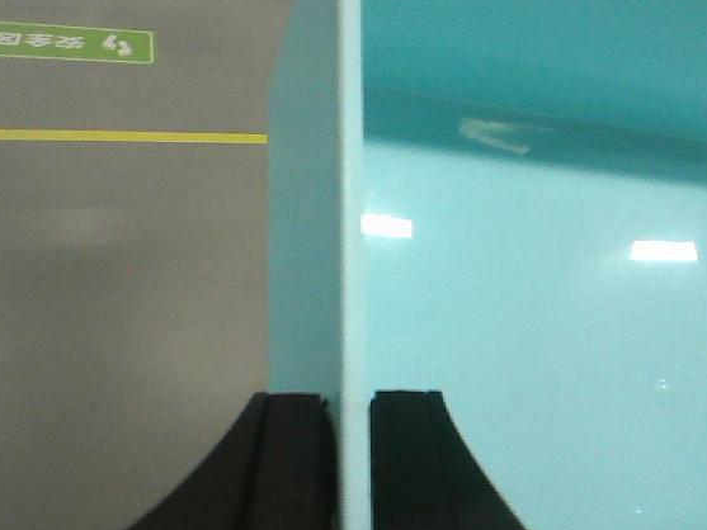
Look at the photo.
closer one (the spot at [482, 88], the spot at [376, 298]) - The spot at [376, 298]
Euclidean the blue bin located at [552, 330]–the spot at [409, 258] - 2.8 in
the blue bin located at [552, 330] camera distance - 9.9 in
